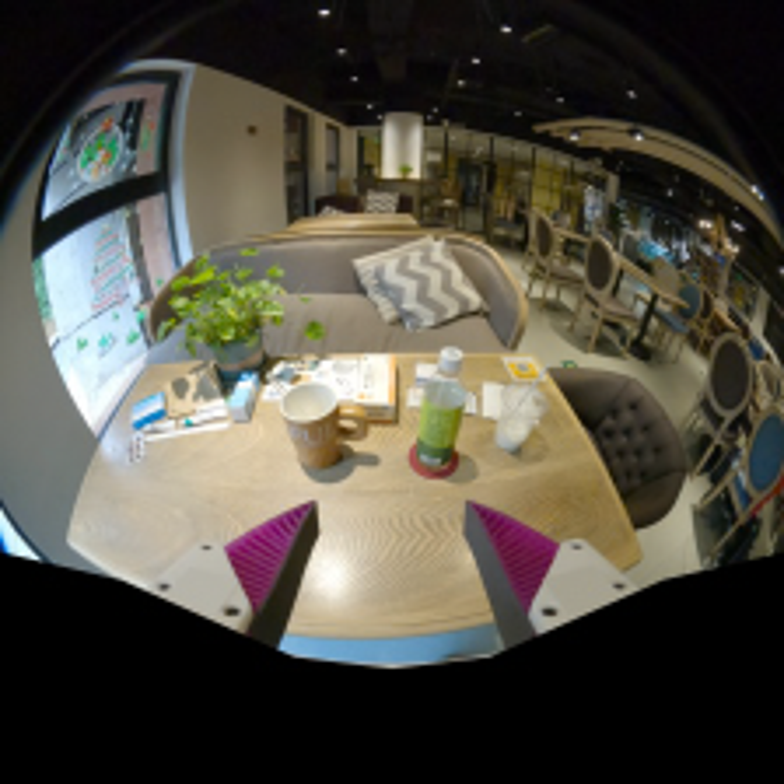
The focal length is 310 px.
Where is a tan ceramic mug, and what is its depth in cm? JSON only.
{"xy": [323, 432], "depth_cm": 43.6}
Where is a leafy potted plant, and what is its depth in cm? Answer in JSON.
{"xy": [225, 313], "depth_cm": 54.1}
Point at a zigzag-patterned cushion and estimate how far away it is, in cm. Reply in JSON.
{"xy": [428, 288], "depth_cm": 130.1}
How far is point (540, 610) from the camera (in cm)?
6.0
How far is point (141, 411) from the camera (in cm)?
53.0
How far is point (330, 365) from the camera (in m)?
0.725
